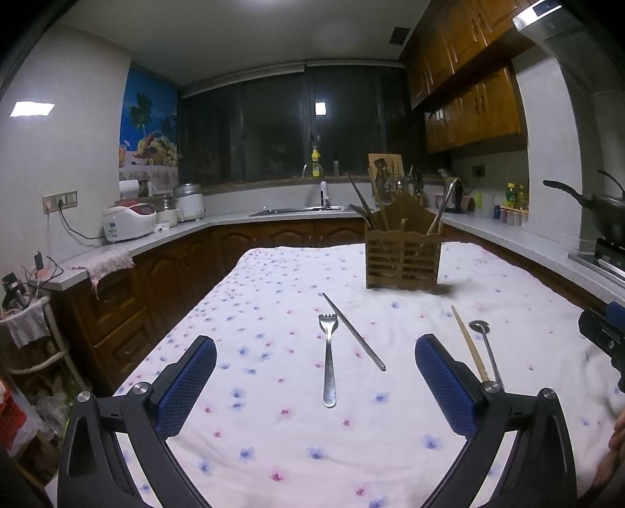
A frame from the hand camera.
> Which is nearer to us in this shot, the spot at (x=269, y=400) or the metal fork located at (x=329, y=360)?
spot at (x=269, y=400)
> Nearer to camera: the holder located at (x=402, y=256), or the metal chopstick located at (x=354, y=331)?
metal chopstick
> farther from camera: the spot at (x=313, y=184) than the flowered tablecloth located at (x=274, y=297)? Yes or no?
Yes
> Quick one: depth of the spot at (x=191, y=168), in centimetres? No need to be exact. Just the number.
208
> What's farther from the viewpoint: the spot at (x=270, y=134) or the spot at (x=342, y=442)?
spot at (x=270, y=134)
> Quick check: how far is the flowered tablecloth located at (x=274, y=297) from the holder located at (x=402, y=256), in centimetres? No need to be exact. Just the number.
26
